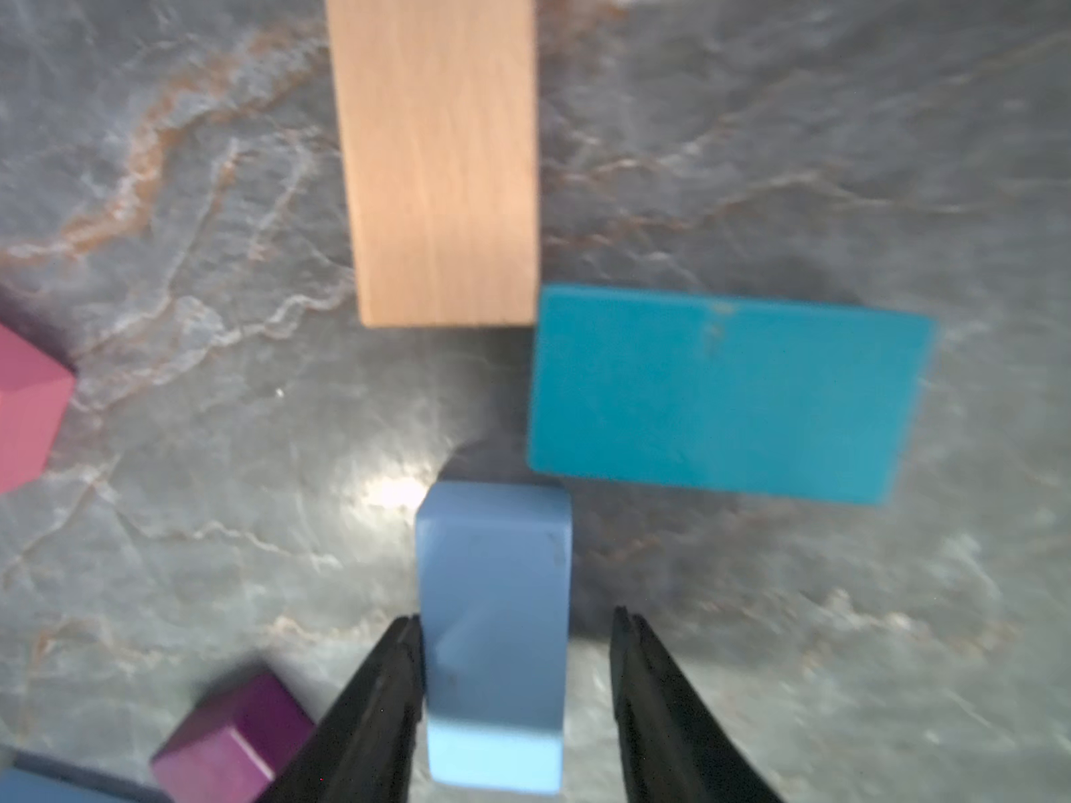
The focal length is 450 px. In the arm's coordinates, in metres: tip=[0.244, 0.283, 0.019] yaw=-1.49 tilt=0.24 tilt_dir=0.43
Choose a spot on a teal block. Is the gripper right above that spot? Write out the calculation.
Teal block: pixel (722, 395)
Spot straight below the gripper: (514, 649)
Error right in the picture ≈ 0.034 m
Error up in the picture ≈ 0.054 m
Picture right, in the arm's axes = (cos(yaw), sin(yaw)) = (cos(-1.49), sin(-1.49)) = (0.081, -0.997)
Picture up, in the arm's axes = (-sin(yaw), cos(yaw)) = (0.997, 0.081)
Move = error right · picture right + error up · picture up = 0.034 · (0.081, -0.997) + 0.054 · (0.997, 0.081) = (0.057, -0.030) m
Target = tip + move = (0.244, 0.283) + (0.057, -0.030) = (0.301, 0.253) m
Distance to move = √(0.057² + (-0.030)²) = 0.064 m
Lined up (within 0.02 m)? 0.064 ≥ 0.02, so no
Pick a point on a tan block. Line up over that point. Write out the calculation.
Tan block: pixel (440, 160)
Spot straight below the gripper: (514, 649)
Error right in the picture ≈ -0.011 m
Error up in the picture ≈ 0.087 m
Picture right, in the arm's axes = (cos(yaw), sin(yaw)) = (cos(-1.49), sin(-1.49)) = (0.081, -0.997)
Picture up, in the arm's axes = (-sin(yaw), cos(yaw)) = (0.997, 0.081)
Move = error right · picture right + error up · picture up = -0.011 · (0.081, -0.997) + 0.087 · (0.997, 0.081) = (0.086, 0.018) m
Target = tip + move = (0.244, 0.283) + (0.086, 0.018) = (0.330, 0.301) m
Distance to move = √(0.086² + 0.018²) = 0.088 m
Lined up already (within 0.02 m)? 0.088 ≥ 0.02, so no
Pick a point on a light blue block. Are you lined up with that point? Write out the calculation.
Light blue block: pixel (492, 625)
Spot straight below the gripper: (514, 649)
Error right in the picture ≈ -0.004 m
Error up in the picture ≈ 0.010 m
Picture right, in the arm's axes = (cos(yaw), sin(yaw)) = (cos(-1.49), sin(-1.49)) = (0.081, -0.997)
Picture up, in the arm's axes = (-sin(yaw), cos(yaw)) = (0.997, 0.081)
Move = error right · picture right + error up · picture up = -0.004 · (0.081, -0.997) + 0.010 · (0.997, 0.081) = (0.010, 0.005) m
Target = tip + move = (0.244, 0.283) + (0.010, 0.005) = (0.254, 0.288) m
Distance to move = √(0.010² + 0.005²) = 0.011 m
Lined up (within 0.02 m)? 0.011 < 0.02, so yes
